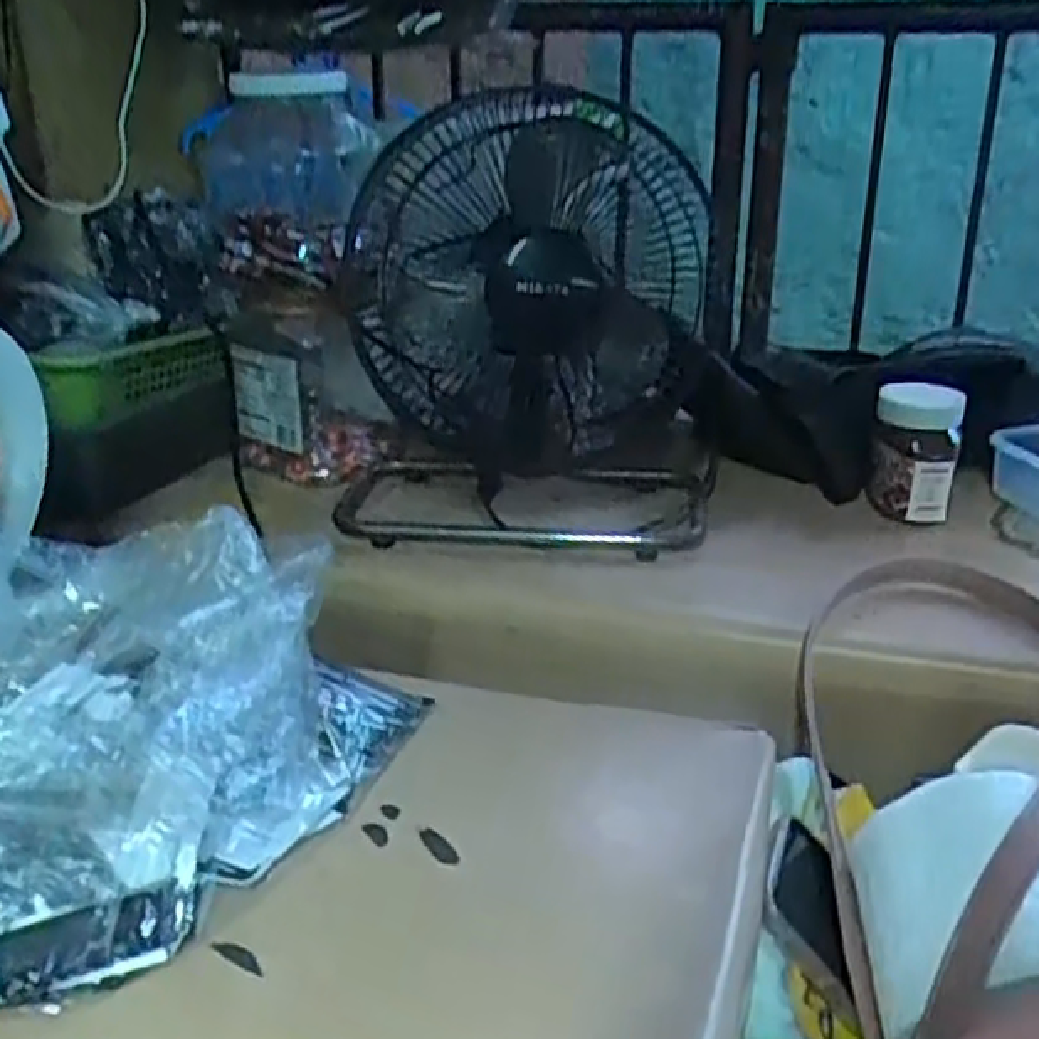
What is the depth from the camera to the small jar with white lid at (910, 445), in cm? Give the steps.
Opposite edges: (924, 382), (906, 522)
Real size across the line of sight ≈ 11.2 cm
Apparent size = √((924 - 906)² + (522 - 382)²) = 141 px
Focal length ≈ 1110 px
Depth = focal length × real size / apparent size = 1110 × 11.2 / 141 = 88.2 cm
